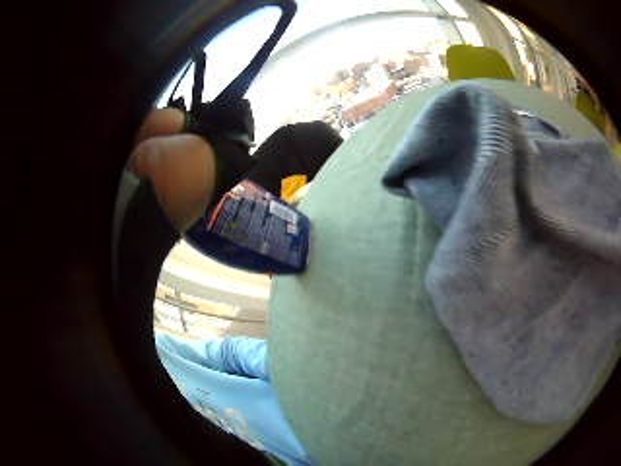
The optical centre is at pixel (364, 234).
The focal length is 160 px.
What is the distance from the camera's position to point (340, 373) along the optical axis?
0.355 feet

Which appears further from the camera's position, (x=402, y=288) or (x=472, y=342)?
(x=402, y=288)

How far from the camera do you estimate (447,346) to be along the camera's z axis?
0.08 m

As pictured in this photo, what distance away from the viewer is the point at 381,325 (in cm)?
11.4

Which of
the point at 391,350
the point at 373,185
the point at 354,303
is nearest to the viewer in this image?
the point at 391,350

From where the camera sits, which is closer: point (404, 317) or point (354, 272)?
point (404, 317)

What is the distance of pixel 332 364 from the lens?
0.12 m

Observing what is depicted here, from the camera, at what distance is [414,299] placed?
110 mm

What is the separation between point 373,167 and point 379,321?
18.2 cm

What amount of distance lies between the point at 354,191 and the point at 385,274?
0.12 meters

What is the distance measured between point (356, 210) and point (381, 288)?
96 millimetres

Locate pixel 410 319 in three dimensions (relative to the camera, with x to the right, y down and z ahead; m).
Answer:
(0.034, 0.063, 0.105)

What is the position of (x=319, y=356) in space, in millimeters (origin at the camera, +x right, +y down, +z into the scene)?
(-47, 125, 128)

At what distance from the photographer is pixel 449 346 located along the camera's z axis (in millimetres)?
81

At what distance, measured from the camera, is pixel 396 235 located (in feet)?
0.46

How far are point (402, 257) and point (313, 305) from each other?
0.11m

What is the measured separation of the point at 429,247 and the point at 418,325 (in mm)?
61

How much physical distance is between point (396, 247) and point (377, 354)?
0.304 ft

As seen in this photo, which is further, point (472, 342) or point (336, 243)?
point (336, 243)

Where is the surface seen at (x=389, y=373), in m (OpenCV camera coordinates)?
(0.019, 0.108, 0.091)

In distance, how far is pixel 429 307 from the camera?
101 millimetres

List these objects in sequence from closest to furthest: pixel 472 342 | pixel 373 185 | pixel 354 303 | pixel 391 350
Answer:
1. pixel 472 342
2. pixel 391 350
3. pixel 354 303
4. pixel 373 185

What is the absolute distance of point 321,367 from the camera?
0.12 metres
